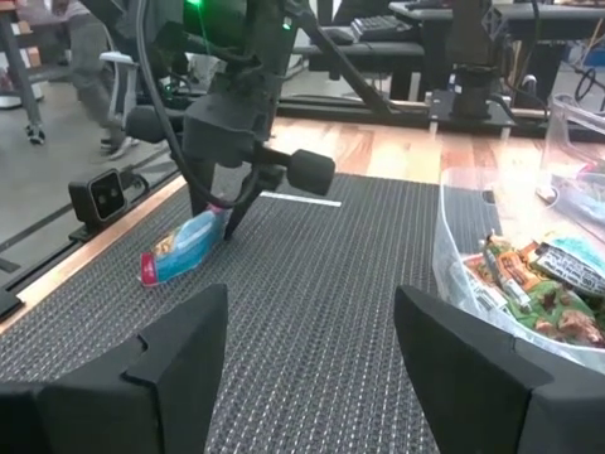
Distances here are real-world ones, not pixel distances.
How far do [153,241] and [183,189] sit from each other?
119mm

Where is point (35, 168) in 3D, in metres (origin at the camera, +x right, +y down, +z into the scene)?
(-1.745, -0.384, 2.559)

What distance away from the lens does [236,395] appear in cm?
24.7

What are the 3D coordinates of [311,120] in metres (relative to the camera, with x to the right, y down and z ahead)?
(0.016, -0.192, 0.747)

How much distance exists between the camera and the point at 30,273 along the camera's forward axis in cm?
34.2

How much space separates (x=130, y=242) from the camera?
1.276 ft

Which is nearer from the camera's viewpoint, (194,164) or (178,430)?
(178,430)

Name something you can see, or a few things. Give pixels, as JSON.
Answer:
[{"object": "thin white stick", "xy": [298, 198]}]

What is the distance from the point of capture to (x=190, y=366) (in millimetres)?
72

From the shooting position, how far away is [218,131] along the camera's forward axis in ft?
1.011

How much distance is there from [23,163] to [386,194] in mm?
2927

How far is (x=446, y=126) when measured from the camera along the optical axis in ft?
2.292

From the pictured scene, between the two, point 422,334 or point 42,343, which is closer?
point 422,334

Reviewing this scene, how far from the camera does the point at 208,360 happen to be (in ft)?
0.275

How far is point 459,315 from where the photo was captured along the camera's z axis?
8.8 cm

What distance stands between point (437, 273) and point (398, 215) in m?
0.109

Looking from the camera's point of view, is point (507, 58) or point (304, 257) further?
point (507, 58)

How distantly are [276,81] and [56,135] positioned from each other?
3417 mm
